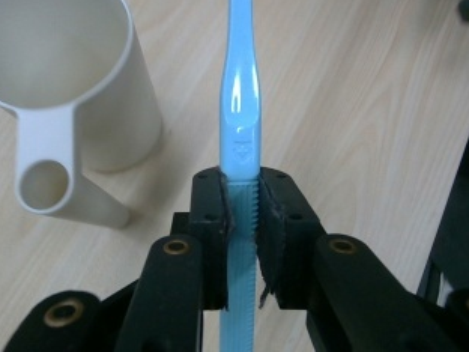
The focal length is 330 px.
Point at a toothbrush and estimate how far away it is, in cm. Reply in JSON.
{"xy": [241, 118], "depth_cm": 9.6}
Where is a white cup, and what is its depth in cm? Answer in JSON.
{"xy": [54, 62], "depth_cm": 18.7}
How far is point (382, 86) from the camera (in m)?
0.240
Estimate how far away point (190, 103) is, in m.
0.239
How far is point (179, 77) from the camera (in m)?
0.245
